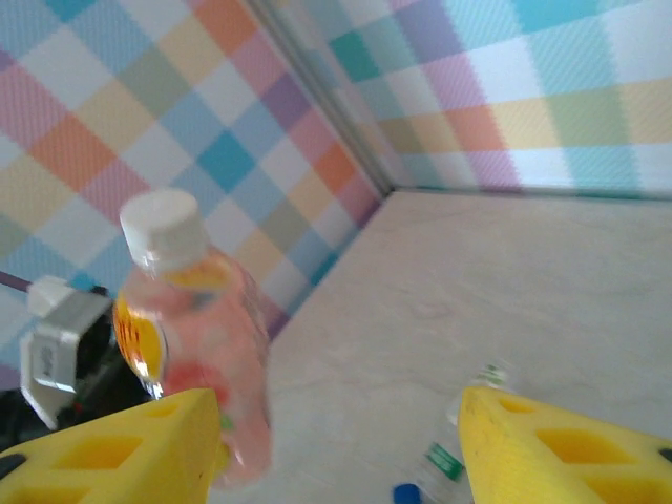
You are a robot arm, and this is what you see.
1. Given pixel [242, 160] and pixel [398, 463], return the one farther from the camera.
pixel [242, 160]
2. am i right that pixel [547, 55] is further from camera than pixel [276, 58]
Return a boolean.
false
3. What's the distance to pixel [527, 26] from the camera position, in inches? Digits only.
19.3
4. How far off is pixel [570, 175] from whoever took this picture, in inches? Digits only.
24.4
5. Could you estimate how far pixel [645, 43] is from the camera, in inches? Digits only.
16.8
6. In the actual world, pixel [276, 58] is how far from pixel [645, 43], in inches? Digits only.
23.1
